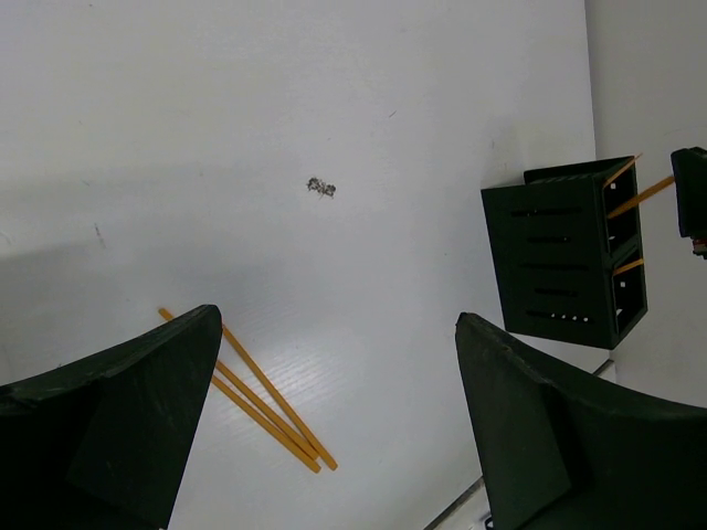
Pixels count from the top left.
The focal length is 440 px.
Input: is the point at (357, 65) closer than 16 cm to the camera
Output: nope
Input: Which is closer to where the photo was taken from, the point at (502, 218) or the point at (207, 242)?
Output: Between the point at (502, 218) and the point at (207, 242), the lens is nearest to the point at (207, 242).
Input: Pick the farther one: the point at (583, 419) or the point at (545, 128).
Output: For the point at (583, 419) versus the point at (545, 128), the deeper object is the point at (545, 128).
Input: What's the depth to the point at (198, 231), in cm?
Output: The camera's distance to the point at (198, 231) comes out to 30.9 cm.
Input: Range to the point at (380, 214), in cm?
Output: The point at (380, 214) is at a depth of 41.8 cm.
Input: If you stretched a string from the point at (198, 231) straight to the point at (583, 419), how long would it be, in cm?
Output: Between the point at (198, 231) and the point at (583, 419), the distance is 28.8 cm.
